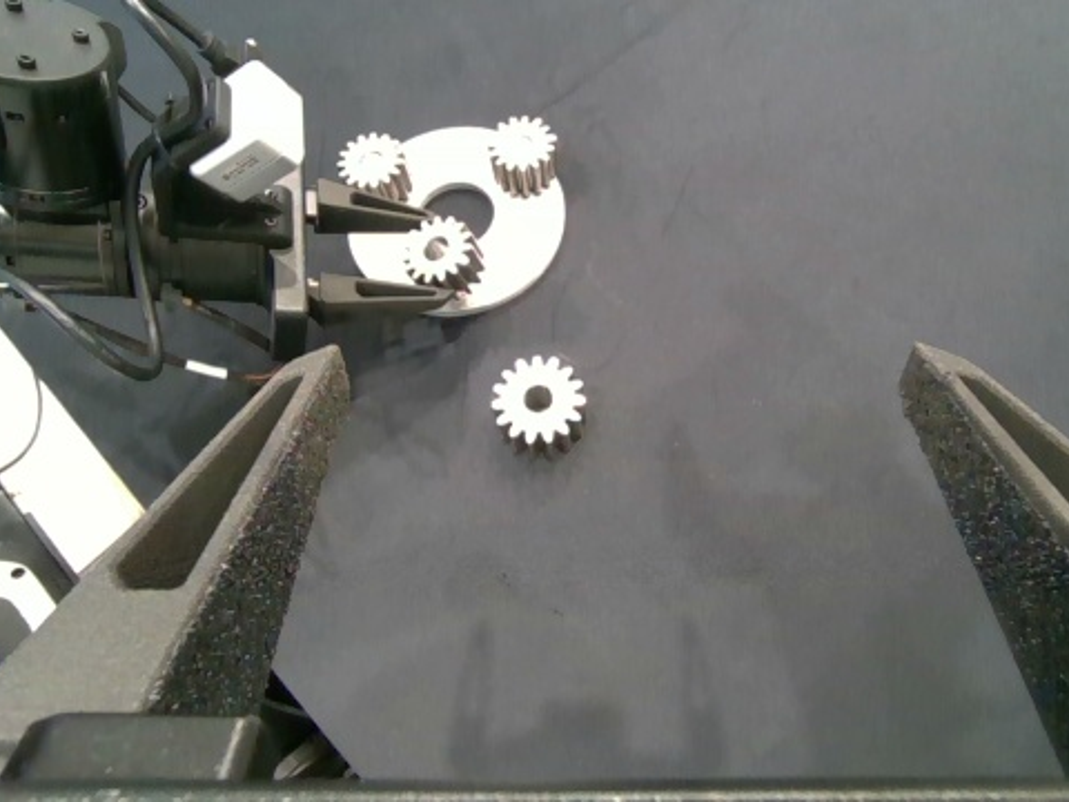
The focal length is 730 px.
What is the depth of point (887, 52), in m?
0.494
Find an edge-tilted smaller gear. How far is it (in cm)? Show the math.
Pixel: (373, 157)
Edge pixels: (341, 152), (405, 172)
Size in the image = √((405 - 341)² + (172 - 152)²) = 67 px
True size ≈ 4.1 cm
Depth = focal length × true size / size in the image = 730 × 4.1 / 67 = 44.7 cm
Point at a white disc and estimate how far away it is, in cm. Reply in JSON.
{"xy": [446, 154], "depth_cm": 46.8}
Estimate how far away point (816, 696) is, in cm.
35.8
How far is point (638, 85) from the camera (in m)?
0.494
